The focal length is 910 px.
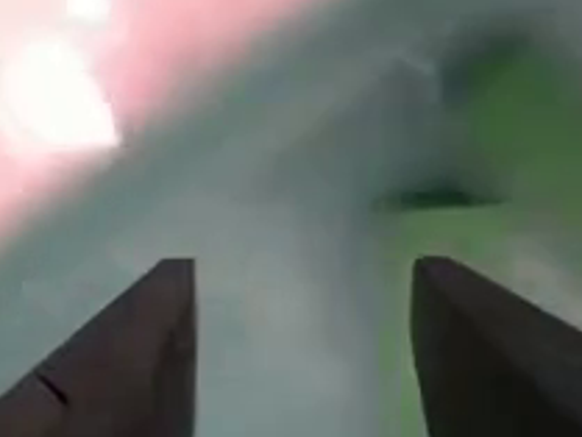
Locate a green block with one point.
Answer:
[552,173]

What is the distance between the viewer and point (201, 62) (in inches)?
8.98

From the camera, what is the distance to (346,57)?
0.746 ft

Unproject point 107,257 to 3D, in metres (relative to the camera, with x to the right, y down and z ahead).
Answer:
(-0.048, 0.010, 0.238)

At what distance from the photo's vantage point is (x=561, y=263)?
242mm

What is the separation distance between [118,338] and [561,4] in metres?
0.18

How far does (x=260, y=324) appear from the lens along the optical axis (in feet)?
0.80

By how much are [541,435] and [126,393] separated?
34mm

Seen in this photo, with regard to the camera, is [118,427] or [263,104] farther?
[263,104]

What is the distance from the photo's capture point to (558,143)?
232 millimetres

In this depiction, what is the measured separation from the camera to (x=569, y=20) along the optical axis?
0.738ft

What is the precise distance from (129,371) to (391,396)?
0.587 ft

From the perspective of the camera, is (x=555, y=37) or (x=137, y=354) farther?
(x=555, y=37)

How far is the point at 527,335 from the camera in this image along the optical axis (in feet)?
0.28

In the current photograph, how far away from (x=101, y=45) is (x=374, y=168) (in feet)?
0.25

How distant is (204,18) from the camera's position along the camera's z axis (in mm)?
225

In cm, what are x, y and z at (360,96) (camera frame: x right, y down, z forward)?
(1.7, -3.1, 23.0)
